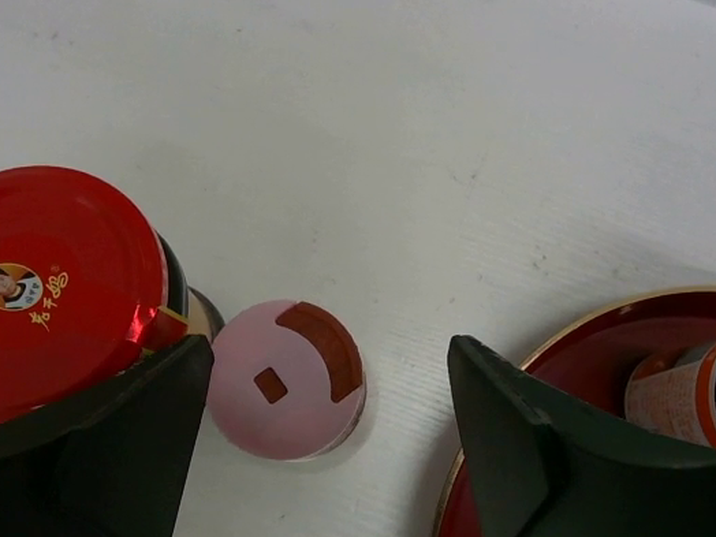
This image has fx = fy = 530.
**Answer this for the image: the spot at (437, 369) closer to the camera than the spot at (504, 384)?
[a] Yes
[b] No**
[b] No

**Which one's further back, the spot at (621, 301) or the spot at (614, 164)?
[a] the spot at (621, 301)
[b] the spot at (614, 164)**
[b] the spot at (614, 164)

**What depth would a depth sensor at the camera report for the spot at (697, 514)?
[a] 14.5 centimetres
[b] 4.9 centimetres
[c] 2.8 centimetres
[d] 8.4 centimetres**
[b] 4.9 centimetres

